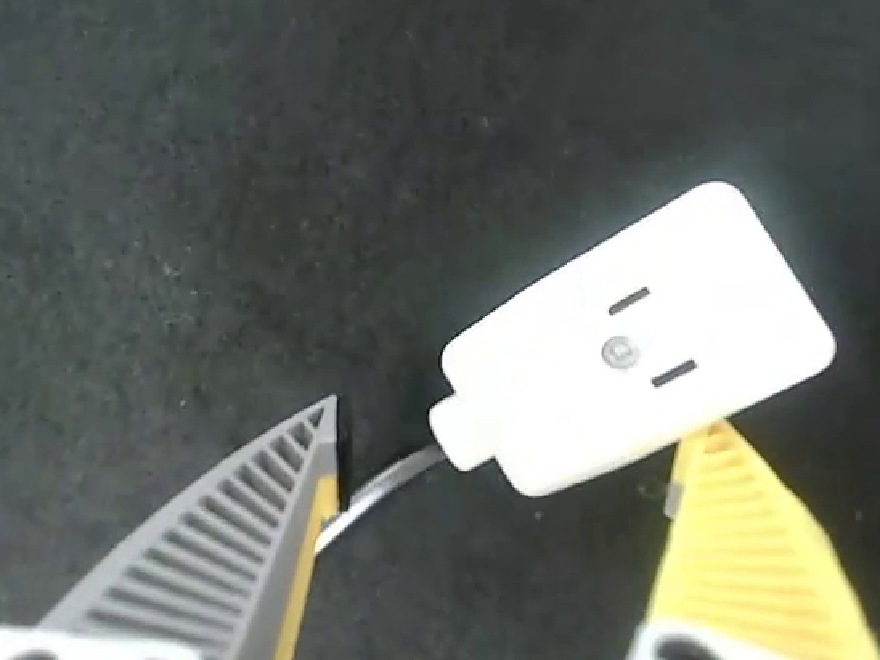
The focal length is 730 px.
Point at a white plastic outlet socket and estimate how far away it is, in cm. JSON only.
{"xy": [683, 320], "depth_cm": 10.2}
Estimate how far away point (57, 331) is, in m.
0.144
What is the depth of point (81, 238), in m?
0.142
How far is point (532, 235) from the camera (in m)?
0.124
